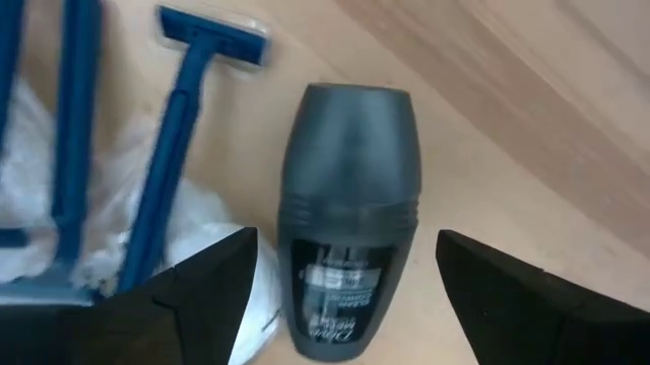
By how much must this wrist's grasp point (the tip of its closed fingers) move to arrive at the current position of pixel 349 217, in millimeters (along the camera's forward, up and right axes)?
(-7, 7, -2)

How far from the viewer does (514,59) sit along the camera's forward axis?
0.404ft

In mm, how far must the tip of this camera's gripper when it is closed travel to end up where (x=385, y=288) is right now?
24

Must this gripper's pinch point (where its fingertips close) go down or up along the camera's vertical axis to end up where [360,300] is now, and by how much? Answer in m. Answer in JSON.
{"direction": "down", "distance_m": 0.023}

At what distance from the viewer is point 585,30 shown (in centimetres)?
12.2

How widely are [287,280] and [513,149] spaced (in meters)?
0.103

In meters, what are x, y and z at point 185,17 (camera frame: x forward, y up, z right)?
(0.110, 0.055, -0.046)

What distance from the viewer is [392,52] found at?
122 mm

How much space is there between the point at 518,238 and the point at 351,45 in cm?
10.9

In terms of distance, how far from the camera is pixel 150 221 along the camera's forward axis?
0.106 meters

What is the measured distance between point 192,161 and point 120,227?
35 millimetres

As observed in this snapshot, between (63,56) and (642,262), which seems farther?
(642,262)

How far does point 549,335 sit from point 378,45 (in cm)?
10.2

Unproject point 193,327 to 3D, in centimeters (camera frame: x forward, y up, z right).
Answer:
(6.4, -2.9, -2.6)

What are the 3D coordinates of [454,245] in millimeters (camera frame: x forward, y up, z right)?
(94, -19, 38)

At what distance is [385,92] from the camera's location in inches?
4.08

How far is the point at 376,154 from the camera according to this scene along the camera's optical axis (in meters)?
0.102

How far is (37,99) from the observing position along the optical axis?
4.55 inches

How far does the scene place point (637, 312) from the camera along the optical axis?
58 mm

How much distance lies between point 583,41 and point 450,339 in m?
0.137

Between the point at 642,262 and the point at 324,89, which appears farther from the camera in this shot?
the point at 642,262

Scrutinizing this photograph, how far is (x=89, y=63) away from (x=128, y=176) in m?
0.042

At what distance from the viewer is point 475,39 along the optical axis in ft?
0.397

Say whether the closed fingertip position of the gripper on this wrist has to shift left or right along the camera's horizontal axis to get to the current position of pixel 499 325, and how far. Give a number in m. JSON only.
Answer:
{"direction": "right", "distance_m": 0.030}
